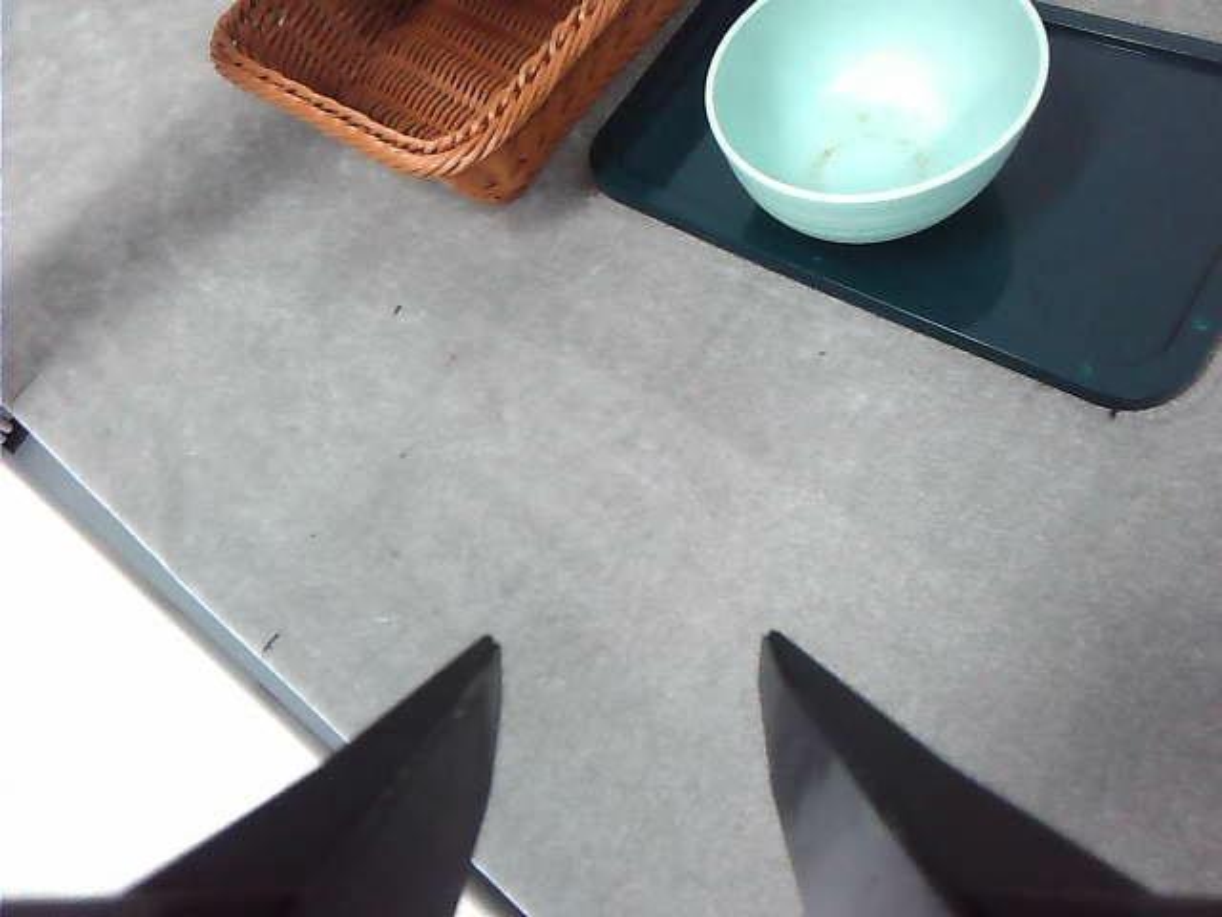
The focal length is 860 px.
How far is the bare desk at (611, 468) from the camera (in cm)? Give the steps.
Actual span ≈ 26.1 cm
Opposite edges: (481, 862), (688, 238)
Span in the image = √((688 − 481)² + (862 − 238)²) = 657 px
Distance from the camera = focal length × actual span ÷ span in the image = 860 × 26.1 ÷ 657 = 34.2 cm
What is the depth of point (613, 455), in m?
0.345
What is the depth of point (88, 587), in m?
0.386
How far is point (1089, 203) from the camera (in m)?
0.333
